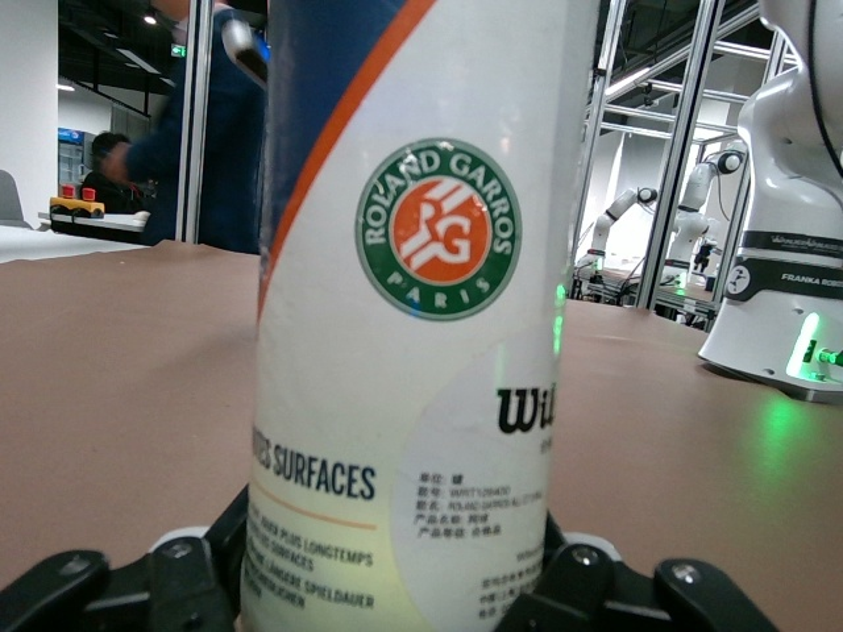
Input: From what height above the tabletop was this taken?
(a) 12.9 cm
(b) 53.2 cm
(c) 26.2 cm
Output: (a)
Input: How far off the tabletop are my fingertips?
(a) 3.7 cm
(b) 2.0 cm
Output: (a)
